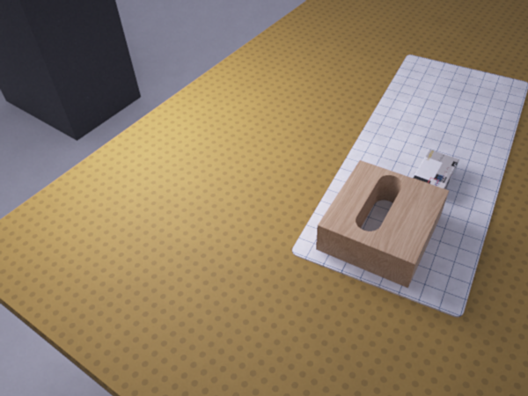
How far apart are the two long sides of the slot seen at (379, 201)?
about 3.5 centimeters

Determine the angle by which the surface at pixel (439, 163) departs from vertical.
about 90 degrees

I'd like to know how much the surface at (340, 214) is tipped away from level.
about 0 degrees

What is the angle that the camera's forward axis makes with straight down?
about 43 degrees

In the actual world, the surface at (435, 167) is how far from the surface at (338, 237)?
about 22.2 centimeters

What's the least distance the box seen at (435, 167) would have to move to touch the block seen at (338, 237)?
about 2.7 centimeters

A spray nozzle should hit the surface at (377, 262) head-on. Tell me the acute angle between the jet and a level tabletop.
about 0 degrees

